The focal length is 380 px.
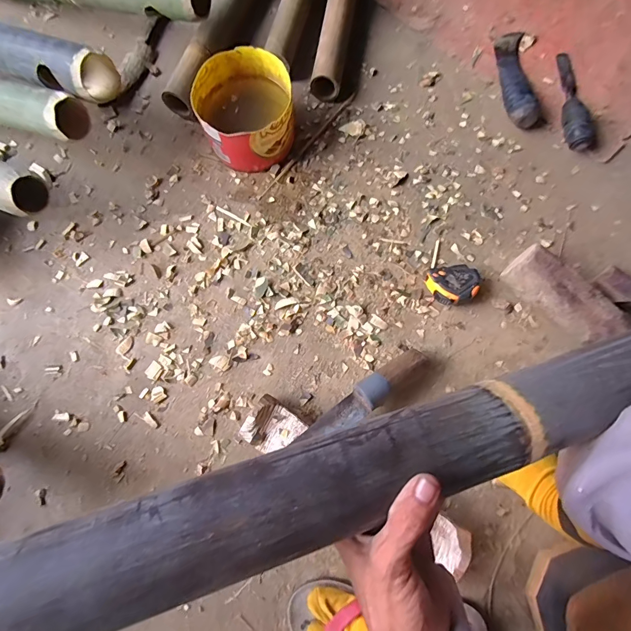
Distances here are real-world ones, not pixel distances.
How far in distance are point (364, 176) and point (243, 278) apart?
262mm

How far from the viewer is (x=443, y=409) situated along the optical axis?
26.3cm

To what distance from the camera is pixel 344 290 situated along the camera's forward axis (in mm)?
585

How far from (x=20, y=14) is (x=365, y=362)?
0.910 meters

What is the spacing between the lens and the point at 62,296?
58.7 cm

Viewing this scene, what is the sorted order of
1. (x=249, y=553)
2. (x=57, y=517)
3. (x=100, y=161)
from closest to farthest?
(x=249, y=553) < (x=57, y=517) < (x=100, y=161)

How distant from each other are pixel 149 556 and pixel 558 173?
0.720 metres

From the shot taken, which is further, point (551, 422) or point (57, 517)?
point (57, 517)

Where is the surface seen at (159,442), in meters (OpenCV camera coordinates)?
(-0.220, 0.178, 0.538)

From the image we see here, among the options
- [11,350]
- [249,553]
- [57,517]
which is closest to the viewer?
[249,553]

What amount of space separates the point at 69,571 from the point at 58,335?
1.531 ft

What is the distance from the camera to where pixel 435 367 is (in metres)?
0.551

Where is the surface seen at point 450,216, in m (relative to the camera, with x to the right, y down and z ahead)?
(0.214, -0.157, 0.607)

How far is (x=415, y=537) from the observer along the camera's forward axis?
22.1cm

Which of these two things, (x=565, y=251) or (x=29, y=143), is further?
(x=29, y=143)

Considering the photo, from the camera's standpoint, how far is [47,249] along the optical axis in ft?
1.981

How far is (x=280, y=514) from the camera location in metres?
0.218

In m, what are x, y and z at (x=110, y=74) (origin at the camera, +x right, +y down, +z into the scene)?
(-0.285, -0.335, 0.531)

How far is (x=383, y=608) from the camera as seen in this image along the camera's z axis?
225 millimetres

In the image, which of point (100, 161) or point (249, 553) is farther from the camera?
point (100, 161)

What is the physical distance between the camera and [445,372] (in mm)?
550

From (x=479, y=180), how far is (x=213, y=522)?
61.6 centimetres

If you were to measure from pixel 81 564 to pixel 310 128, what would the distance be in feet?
2.133
